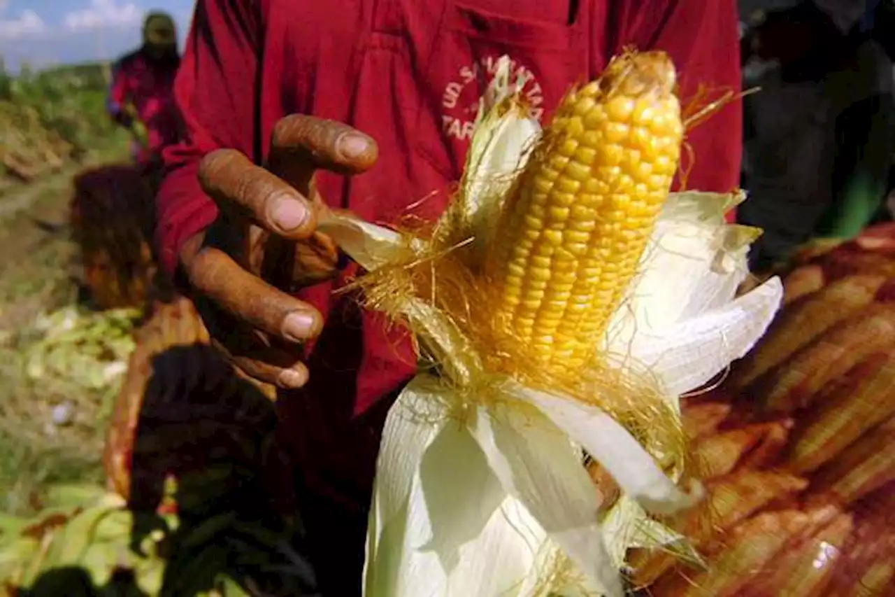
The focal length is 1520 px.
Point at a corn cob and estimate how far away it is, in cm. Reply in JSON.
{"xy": [587, 208], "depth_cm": 66.3}
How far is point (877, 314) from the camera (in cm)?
77.4
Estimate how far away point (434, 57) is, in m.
0.76
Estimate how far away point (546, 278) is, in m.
0.68
